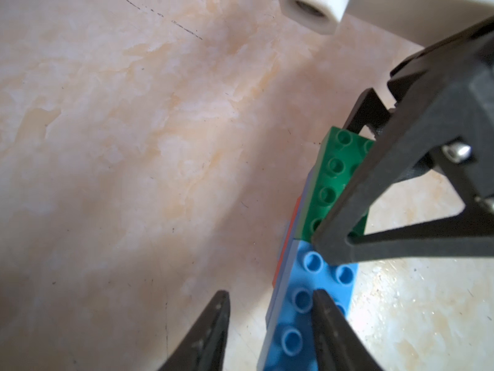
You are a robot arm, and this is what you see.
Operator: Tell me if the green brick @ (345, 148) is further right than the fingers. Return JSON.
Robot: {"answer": true}
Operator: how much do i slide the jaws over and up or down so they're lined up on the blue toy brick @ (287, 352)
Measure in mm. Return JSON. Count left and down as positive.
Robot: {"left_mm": -8, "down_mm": 14}
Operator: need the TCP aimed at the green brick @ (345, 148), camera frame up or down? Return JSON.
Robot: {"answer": "up"}
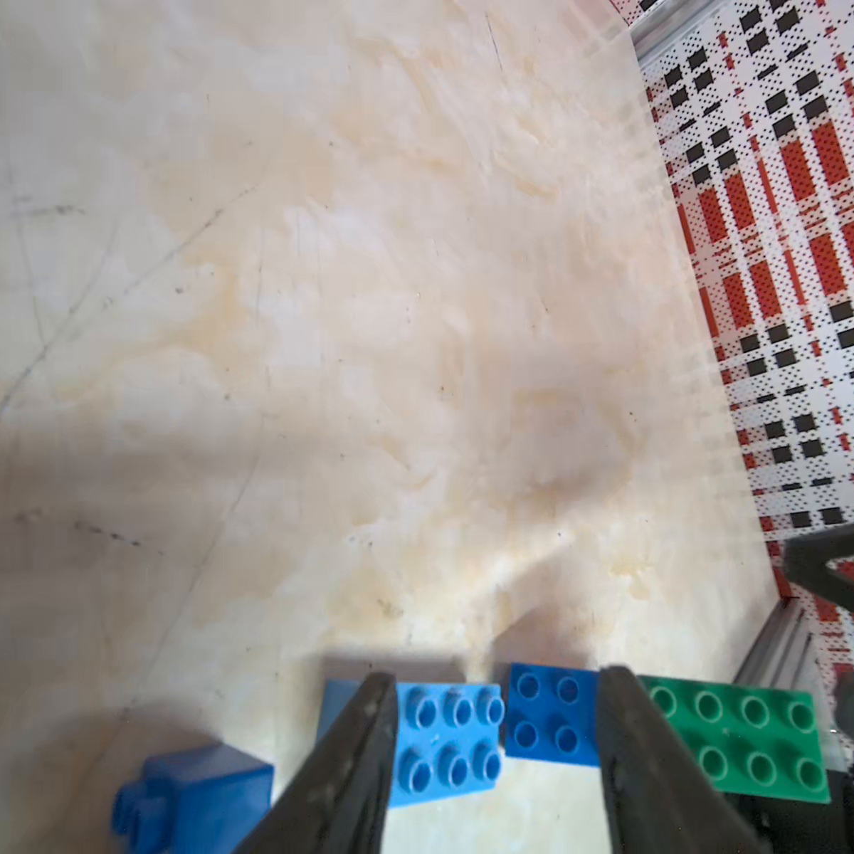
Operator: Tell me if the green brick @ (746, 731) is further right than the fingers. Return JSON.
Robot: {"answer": true}
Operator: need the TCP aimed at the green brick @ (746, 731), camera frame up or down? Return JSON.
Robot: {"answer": "down"}
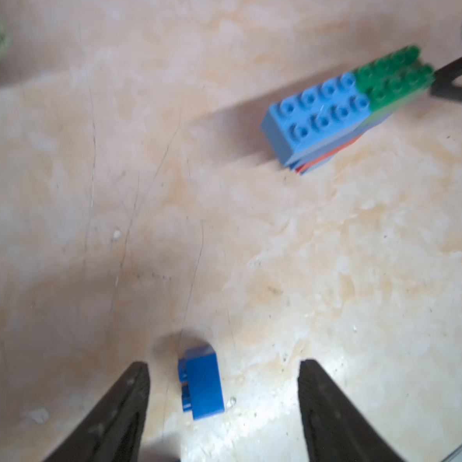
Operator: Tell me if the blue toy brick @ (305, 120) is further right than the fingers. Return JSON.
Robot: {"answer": true}
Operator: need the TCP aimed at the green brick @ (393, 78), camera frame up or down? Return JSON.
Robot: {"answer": "up"}
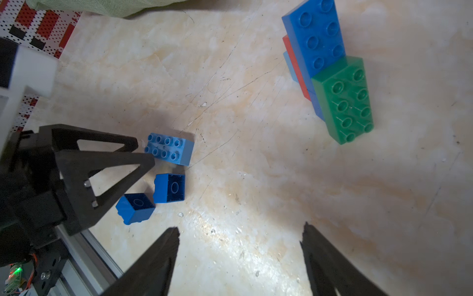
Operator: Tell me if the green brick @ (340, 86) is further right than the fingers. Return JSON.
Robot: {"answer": true}
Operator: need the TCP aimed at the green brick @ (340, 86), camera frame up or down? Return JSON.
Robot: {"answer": "up"}
